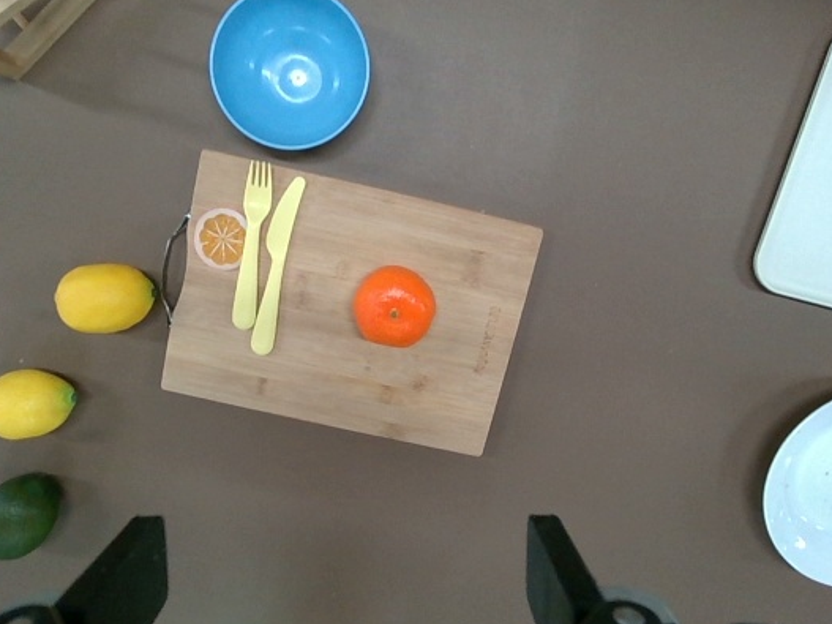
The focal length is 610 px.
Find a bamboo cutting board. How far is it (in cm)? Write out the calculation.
Location: (430, 394)
Opposite edges: (186, 269), (512, 344)
Span in the image = √((512 − 186)² + (344 − 269)²) = 335 px
Physical span ≈ 32.2 cm
Distance = focal length × physical span ÷ span in the image = 610 × 32.2 ÷ 335 = 58.6 cm
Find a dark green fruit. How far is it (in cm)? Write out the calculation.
Location: (19, 518)
Opposite edges: (8, 558), (29, 474)
Span in the image = √((29 − 8)² + (558 − 474)²) = 87 px
Physical span ≈ 8.0 cm
Distance = focal length × physical span ÷ span in the image = 610 × 8.0 ÷ 87 = 56.1 cm
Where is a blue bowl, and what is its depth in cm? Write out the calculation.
Location: (289, 49)
Opposite edges: (210, 66), (368, 66)
Span in the image = 368 − 210 = 158 px
Physical span ≈ 13.3 cm
Distance = focal length × physical span ÷ span in the image = 610 × 13.3 ÷ 158 = 51.3 cm
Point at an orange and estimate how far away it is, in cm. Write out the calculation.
Location: (393, 299)
Opposite edges: (354, 306), (434, 306)
Span in the image = 434 − 354 = 80 px
Physical span ≈ 7.1 cm
Distance = focal length × physical span ÷ span in the image = 610 × 7.1 ÷ 80 = 54.1 cm
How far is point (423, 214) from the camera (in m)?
0.576
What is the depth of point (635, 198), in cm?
59.1
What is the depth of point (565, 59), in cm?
56.7
